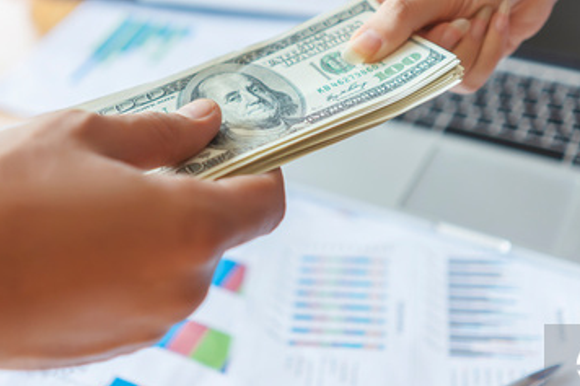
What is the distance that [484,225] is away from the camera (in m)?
0.60

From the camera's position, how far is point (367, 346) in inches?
21.0

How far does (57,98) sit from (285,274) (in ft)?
1.09

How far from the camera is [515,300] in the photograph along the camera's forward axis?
22.0 inches

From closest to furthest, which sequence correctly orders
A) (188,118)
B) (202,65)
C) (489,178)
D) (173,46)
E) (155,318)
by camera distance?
(155,318) → (188,118) → (202,65) → (489,178) → (173,46)

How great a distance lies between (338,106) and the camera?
1.56 feet

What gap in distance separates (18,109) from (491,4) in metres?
0.47

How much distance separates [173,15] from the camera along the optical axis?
90 centimetres

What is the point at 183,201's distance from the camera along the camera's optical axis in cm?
35

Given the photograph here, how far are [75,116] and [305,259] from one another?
0.27 meters

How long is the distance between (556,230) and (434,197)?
10cm

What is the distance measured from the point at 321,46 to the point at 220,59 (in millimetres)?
74

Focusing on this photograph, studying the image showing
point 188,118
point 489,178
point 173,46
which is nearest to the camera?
point 188,118

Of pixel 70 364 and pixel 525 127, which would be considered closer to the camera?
pixel 70 364

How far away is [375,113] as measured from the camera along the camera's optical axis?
0.48 metres

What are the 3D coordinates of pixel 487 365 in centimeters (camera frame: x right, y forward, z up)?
(13, 52, -11)

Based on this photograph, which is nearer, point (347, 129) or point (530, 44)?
point (347, 129)

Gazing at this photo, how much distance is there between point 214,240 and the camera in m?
0.35

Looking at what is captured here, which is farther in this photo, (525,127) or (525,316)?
(525,127)

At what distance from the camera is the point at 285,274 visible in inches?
23.0

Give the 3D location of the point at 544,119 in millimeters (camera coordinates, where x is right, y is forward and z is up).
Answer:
(229, 680, 66)

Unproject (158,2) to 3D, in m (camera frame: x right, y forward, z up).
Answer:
(-0.16, 0.91, 0.23)

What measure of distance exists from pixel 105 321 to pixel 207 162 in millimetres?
123
